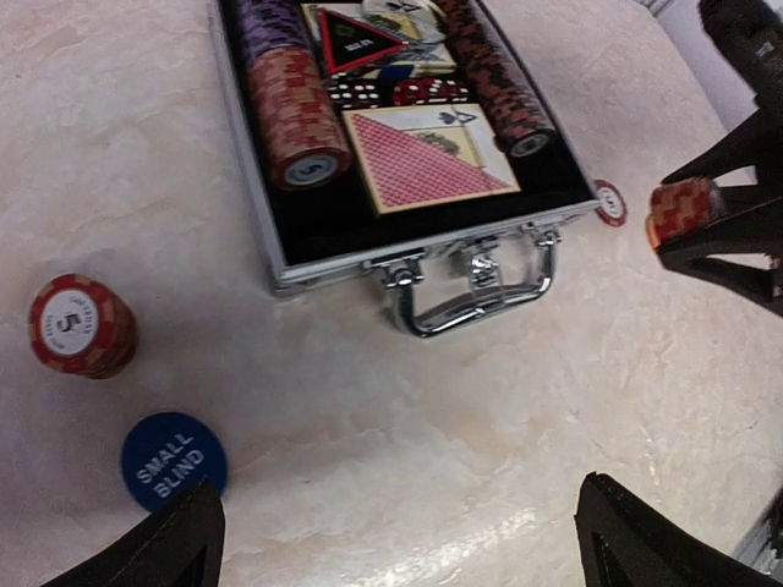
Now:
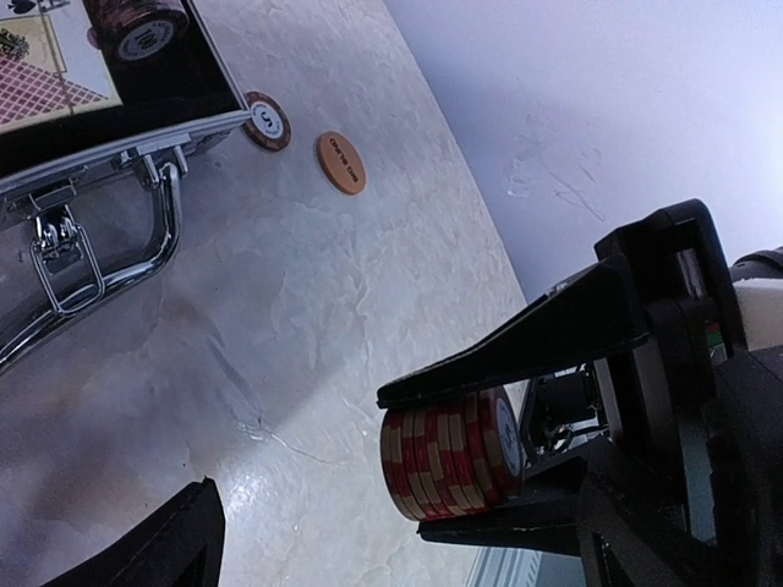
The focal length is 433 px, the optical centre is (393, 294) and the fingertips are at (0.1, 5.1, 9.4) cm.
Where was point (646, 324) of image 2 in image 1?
out of view
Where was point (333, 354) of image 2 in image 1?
[637, 384]
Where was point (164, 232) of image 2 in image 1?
[543, 276]
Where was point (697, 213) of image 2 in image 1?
out of view
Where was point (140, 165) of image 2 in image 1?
[534, 233]
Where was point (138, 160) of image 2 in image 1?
[534, 230]
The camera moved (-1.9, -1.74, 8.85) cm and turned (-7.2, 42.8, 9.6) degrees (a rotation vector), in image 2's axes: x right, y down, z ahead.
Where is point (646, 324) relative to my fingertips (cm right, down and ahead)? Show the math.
Match in image 1: out of view, so can't triangulate
Depth ≈ 9.0 cm
Right of the camera ≈ 6.0 cm
Down from the camera ≈ 0.7 cm
Offset = (right, down, depth) - fingertips = (6.0, 0.7, 9.0) - (0.1, 5.1, 9.4) = (5.9, -4.4, -0.4) cm
Between the fingers? no
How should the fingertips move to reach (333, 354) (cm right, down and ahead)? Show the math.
Match in image 1: (637, 384)
Lens distortion: too large to triangulate
Depth ≈ 22.5 cm
Right of the camera = (x - centre x) · depth / focal length = (333 - 393) · 22.5 / 433 = -3.1 cm
Down from the camera = (y - centre y) · depth / focal length = (354 - 294) · 22.5 / 433 = 3.1 cm
Offset = (right, down, depth) - fingertips = (-3.1, 3.1, 22.5) - (0.1, 5.1, 9.4) = (-3.2, -2.0, 13.1) cm
Between the fingers? no
